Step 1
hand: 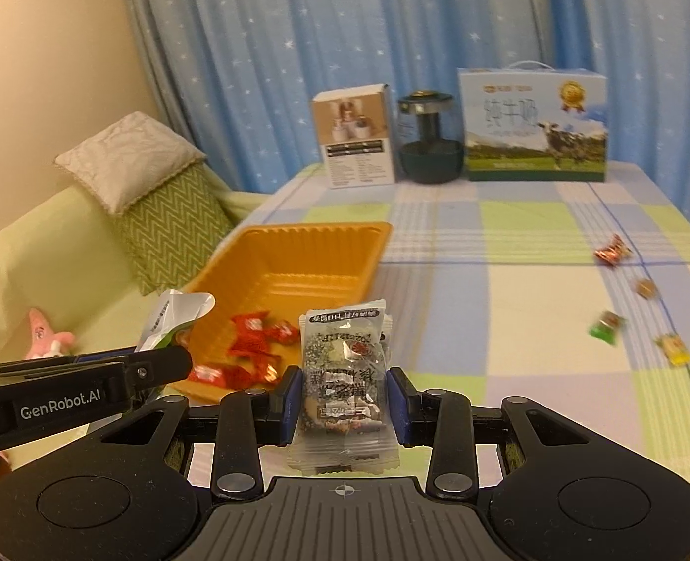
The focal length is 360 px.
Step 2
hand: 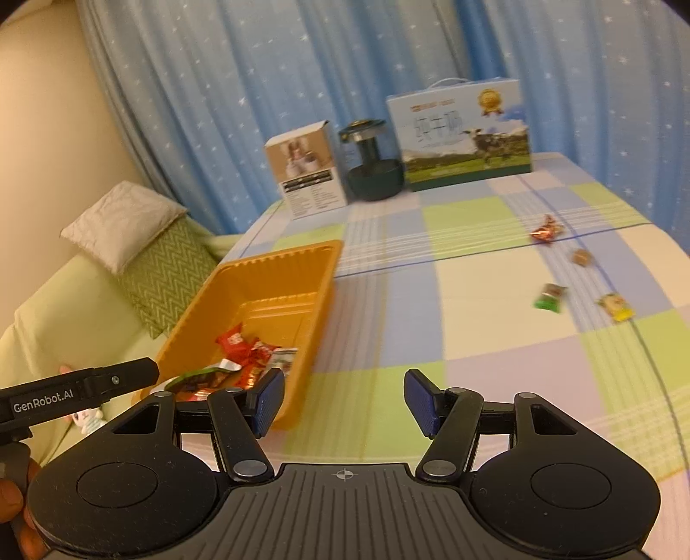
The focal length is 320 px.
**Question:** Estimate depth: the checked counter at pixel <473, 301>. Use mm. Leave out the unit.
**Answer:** 353

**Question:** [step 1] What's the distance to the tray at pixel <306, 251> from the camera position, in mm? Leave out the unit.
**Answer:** 480

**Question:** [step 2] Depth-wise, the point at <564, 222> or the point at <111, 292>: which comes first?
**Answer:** point at <564, 222>

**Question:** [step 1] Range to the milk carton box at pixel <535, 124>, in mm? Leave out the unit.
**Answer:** 545

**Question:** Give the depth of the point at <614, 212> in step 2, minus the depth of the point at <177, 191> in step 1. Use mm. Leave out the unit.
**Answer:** -811

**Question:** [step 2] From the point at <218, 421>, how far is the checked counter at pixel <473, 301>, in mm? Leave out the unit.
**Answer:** 334

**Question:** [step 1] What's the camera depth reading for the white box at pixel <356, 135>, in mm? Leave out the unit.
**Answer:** 653

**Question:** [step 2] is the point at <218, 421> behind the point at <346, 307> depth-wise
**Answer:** no

